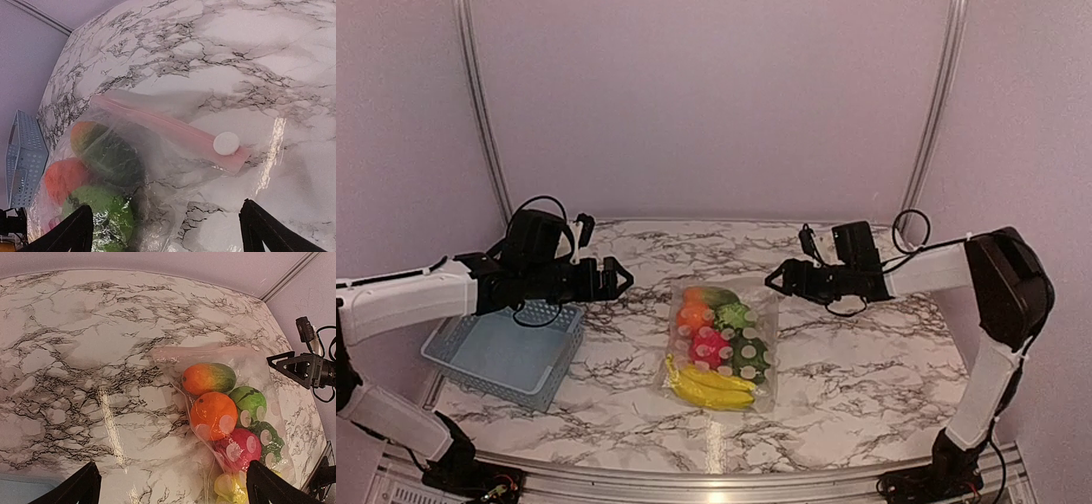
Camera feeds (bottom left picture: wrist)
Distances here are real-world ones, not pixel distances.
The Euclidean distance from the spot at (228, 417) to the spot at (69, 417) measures 9 inches.
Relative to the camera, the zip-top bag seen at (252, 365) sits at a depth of 17 inches.
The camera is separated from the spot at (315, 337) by 11 inches.
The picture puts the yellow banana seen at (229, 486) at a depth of 9 inches.
